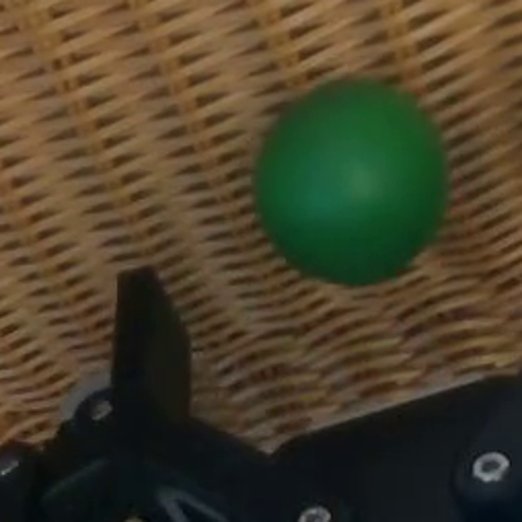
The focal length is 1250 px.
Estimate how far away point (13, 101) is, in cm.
29.1
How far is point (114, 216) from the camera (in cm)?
31.3
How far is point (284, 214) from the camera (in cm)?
26.5
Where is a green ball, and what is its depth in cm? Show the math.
Position in the image: (350, 181)
Endpoints: (351, 81), (351, 284)
Size in the image = 284 - 81 = 203 px
True size ≈ 4.3 cm
Depth = focal length · true size / size in the image = 1250 · 4.3 / 203 = 26.5 cm
